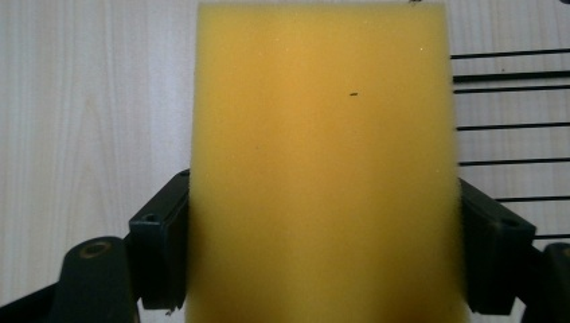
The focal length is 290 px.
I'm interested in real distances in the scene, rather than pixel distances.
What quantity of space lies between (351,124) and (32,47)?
0.217 m

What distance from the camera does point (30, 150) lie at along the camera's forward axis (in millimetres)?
175

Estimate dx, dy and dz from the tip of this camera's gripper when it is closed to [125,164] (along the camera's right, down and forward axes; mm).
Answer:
(-104, -4, 62)

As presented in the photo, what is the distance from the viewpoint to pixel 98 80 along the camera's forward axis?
179mm

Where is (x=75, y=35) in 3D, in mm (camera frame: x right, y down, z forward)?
(-131, -79, 181)

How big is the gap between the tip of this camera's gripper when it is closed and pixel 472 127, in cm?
12.4

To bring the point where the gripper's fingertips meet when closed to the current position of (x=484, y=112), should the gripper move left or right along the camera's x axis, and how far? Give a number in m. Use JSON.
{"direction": "right", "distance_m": 0.112}

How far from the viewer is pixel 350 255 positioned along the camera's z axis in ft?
0.203

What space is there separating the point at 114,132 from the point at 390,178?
6.69 inches

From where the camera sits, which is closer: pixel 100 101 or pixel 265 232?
pixel 265 232

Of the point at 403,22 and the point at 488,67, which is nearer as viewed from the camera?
the point at 403,22

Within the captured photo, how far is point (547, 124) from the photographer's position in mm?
174

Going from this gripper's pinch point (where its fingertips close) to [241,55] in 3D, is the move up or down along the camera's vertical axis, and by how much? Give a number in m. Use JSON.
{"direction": "up", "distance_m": 0.031}

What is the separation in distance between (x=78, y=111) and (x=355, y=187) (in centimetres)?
18.5

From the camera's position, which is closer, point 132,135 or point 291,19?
point 291,19

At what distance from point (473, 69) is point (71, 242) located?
0.262 meters

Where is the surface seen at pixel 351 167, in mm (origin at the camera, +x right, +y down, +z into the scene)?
(15, 1, 63)

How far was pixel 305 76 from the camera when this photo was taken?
0.218 ft

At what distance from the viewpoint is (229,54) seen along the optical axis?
6.8 centimetres

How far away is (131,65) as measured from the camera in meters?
0.180

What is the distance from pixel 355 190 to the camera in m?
0.063

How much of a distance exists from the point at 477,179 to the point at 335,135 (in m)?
0.149

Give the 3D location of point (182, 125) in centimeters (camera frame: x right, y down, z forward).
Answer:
(-6.2, -2.1, 17.6)

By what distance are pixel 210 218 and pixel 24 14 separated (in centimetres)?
21.5

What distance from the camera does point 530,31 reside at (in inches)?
7.06
